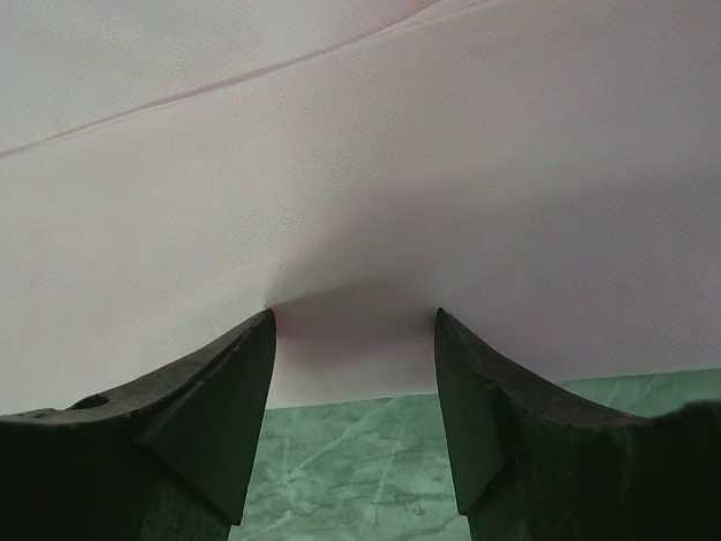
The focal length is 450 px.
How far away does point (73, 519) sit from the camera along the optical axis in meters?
0.056

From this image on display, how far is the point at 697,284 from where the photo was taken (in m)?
0.130

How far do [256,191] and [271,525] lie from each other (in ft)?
0.495

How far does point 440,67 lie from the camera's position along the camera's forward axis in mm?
123

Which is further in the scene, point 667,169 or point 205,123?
point 205,123

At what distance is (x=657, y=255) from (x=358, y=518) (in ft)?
0.504

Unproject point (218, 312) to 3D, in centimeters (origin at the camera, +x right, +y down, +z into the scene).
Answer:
(-5.2, 1.5, 16.7)

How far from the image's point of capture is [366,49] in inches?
4.96

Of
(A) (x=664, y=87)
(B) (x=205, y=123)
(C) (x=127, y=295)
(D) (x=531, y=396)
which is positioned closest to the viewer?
(D) (x=531, y=396)

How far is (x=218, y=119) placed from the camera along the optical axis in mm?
142

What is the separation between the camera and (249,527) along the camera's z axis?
8.12 inches

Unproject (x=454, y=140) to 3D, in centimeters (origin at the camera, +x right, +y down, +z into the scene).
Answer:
(2.7, -3.7, 12.9)

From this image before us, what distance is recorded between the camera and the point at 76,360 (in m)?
0.190

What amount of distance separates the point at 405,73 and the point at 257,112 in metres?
0.047

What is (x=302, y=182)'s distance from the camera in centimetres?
14.3

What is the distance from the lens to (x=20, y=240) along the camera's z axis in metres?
0.174

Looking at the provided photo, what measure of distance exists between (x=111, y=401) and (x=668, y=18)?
5.90 inches

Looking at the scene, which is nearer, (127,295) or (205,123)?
(205,123)

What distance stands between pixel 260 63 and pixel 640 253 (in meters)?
0.125

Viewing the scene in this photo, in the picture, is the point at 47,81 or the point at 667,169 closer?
the point at 667,169

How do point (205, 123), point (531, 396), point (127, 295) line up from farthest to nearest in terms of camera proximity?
point (127, 295), point (205, 123), point (531, 396)

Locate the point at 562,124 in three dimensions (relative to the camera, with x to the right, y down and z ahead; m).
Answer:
(0.055, -0.040, 0.122)

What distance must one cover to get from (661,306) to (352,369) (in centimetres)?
10.2
